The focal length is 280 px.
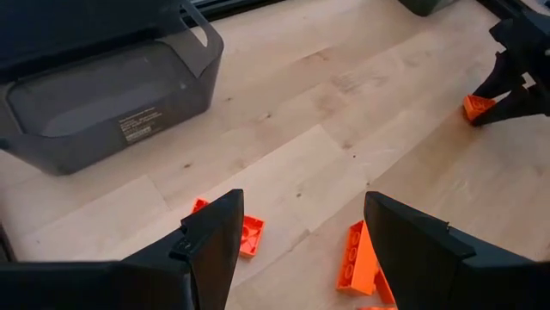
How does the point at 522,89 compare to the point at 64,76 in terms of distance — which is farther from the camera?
the point at 522,89

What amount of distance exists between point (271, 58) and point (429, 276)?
0.354 meters

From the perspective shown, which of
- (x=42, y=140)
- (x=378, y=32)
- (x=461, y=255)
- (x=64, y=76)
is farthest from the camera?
(x=378, y=32)

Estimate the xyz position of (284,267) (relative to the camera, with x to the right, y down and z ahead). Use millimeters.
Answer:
(7, 102, 261)

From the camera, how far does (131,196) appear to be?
26.0 centimetres

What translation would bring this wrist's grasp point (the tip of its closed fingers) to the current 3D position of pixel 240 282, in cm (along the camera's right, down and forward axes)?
(-4.3, 9.1, 13.7)

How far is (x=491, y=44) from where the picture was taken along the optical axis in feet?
1.725

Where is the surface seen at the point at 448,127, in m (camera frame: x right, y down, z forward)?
(0.244, -0.043, 0.394)

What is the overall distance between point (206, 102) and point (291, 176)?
124 mm

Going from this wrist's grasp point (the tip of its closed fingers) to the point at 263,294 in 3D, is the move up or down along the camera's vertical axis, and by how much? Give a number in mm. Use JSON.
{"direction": "down", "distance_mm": 102}

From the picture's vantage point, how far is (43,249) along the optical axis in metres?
0.226

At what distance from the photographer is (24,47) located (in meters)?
0.275

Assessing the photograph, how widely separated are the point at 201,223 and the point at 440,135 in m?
0.397

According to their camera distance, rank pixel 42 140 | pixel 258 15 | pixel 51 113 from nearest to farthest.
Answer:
pixel 42 140 < pixel 51 113 < pixel 258 15

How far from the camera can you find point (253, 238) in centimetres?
25.2

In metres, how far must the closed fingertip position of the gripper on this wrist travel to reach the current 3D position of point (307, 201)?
0.189

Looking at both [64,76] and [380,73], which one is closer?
[64,76]

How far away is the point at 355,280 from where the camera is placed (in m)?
0.238

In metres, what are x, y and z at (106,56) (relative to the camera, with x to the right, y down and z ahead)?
(-0.200, -0.119, 0.323)

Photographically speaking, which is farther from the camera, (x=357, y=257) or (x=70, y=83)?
(x=70, y=83)

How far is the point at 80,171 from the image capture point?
0.260 metres

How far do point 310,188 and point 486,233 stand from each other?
0.221 meters

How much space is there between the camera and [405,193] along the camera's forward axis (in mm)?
327

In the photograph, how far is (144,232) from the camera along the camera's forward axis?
248mm

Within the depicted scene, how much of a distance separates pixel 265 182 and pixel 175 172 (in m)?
0.092

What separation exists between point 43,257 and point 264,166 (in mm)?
206

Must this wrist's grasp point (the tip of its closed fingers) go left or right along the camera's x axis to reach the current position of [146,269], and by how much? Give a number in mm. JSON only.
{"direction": "left", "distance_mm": 30}
